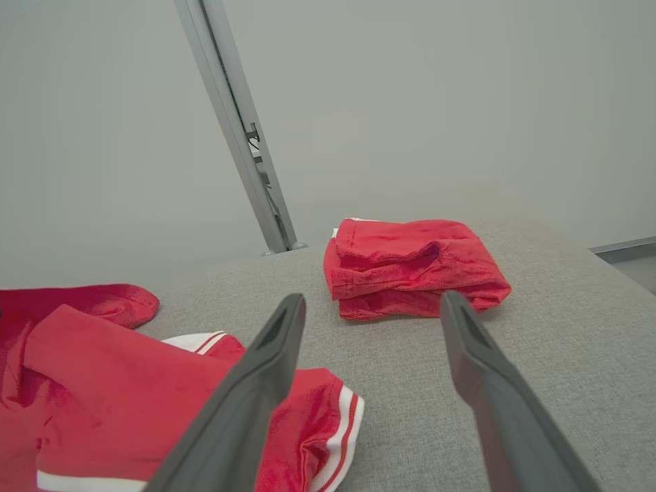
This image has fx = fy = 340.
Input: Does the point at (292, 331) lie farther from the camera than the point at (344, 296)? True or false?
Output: False
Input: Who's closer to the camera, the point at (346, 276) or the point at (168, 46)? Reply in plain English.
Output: It's the point at (346, 276).
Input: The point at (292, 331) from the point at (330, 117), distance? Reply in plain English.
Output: Approximately 63.4 cm.
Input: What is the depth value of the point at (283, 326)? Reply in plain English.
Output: That's 9.2 cm.
